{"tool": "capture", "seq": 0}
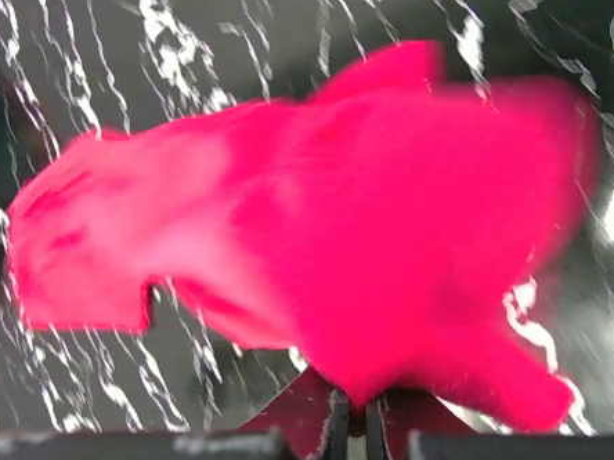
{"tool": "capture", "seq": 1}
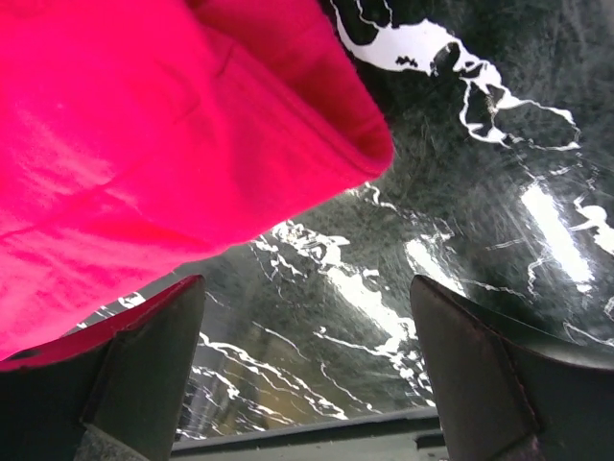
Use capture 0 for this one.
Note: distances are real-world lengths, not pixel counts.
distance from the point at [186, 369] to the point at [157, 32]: 10.9 in
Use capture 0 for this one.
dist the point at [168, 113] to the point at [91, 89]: 3.4 in
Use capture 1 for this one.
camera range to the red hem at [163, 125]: 5.1 in
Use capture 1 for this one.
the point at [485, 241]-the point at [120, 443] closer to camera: the point at [120, 443]
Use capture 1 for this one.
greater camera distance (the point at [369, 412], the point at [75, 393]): the point at [369, 412]
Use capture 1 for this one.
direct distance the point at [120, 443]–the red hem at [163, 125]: 3.8 in
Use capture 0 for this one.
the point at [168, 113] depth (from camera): 17.7 in
